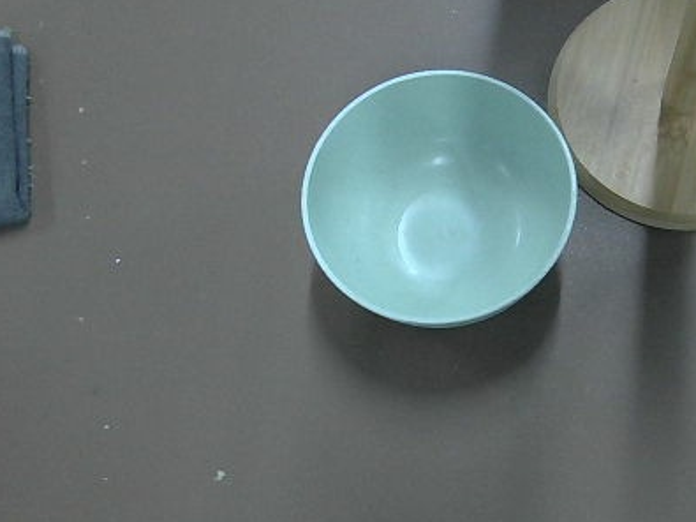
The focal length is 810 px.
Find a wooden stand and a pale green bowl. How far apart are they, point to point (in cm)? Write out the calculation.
Wooden stand: pixel (689, 89), depth ≈ 41.8 cm
Pale green bowl: pixel (443, 186), depth ≈ 44.0 cm
Gap in the image plane ≈ 13.5 cm
Depth gap = 44.0 - 41.8 = 2.2 cm
Distance = √(gap in the image plane² + depth gap²) = √(13.5² + 2.2²) = 13.7 cm
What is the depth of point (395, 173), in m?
0.435
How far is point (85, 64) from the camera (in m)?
0.492
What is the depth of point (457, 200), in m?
0.439
